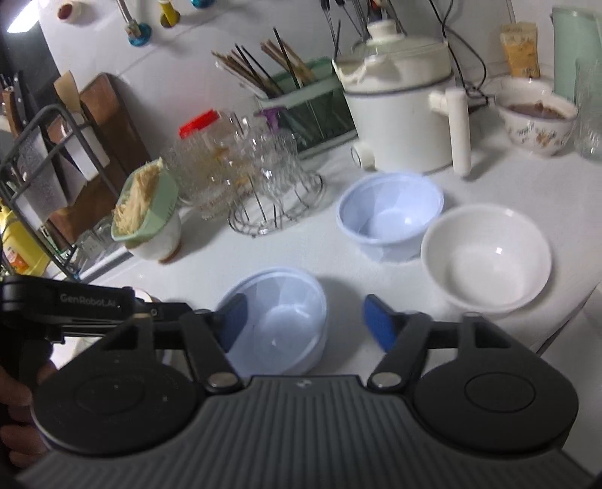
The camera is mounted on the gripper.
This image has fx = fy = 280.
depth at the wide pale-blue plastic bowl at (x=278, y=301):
248mm.
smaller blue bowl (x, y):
(x=391, y=214)
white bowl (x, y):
(x=485, y=260)
